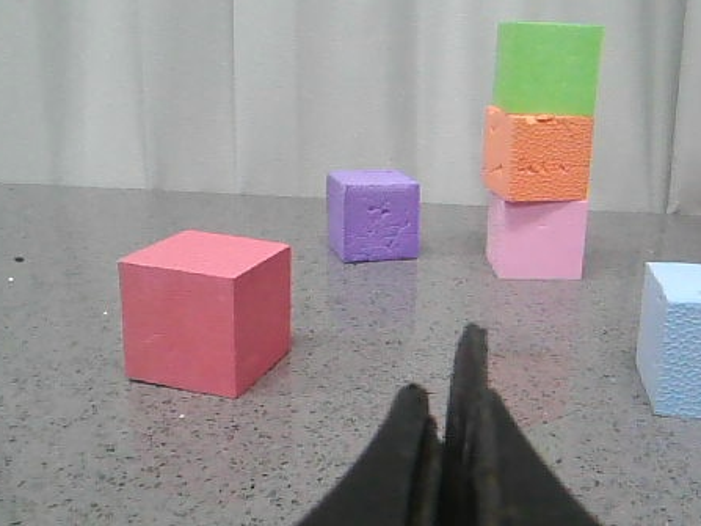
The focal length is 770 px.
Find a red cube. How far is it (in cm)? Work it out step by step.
Location: (206, 297)
Edges: (123, 312), (289, 315)
Apparent size = sqrt((289 - 123)^2 + (315 - 312)^2) = 166 px
True size: about 8.0 cm
Distance = focal length * true size / apparent size = 770 * 8.0 / 166 = 37.1 cm
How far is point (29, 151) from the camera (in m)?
0.780
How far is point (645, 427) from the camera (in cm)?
35.7
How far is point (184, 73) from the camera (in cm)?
75.4
